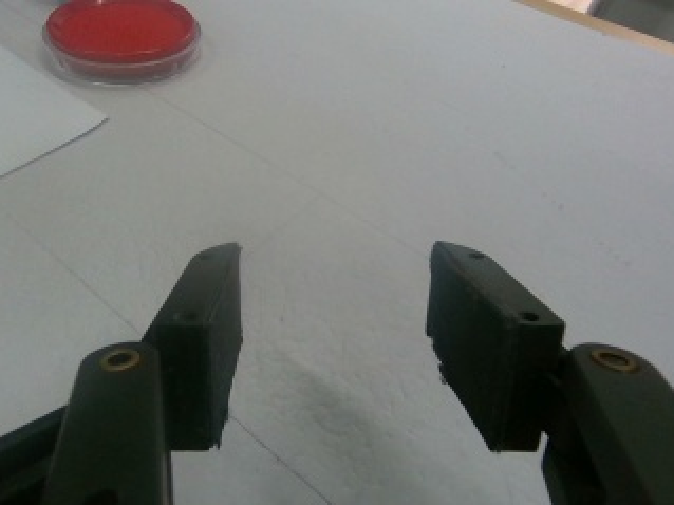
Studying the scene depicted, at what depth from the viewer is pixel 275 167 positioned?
0.650 feet

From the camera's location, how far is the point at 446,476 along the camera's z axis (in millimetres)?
127

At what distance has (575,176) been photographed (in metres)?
0.231

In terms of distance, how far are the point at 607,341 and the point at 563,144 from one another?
0.120 m

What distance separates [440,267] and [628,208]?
170 mm

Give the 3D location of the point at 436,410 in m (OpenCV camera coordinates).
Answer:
(0.029, 0.047, 0.139)

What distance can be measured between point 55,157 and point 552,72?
0.288 meters

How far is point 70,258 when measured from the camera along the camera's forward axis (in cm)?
15.0

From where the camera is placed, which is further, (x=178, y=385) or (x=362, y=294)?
(x=362, y=294)

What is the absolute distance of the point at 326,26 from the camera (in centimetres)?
29.7

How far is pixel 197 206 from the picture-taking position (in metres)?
0.176

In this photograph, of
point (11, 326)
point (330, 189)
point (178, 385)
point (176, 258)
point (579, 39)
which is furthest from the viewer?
point (579, 39)

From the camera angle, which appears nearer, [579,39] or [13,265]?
[13,265]

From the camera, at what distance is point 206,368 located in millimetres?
70

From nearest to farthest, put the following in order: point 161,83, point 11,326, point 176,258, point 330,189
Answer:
point 11,326 → point 176,258 → point 330,189 → point 161,83

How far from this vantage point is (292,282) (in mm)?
160

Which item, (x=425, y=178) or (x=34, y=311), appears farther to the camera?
(x=425, y=178)

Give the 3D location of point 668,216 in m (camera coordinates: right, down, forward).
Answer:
(0.150, -0.016, 0.222)

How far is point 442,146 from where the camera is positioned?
22.9cm

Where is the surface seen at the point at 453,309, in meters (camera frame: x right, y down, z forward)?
(0.022, 0.011, 0.090)

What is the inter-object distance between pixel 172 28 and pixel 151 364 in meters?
0.228

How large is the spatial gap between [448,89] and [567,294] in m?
0.141

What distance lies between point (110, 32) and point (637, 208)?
269 millimetres
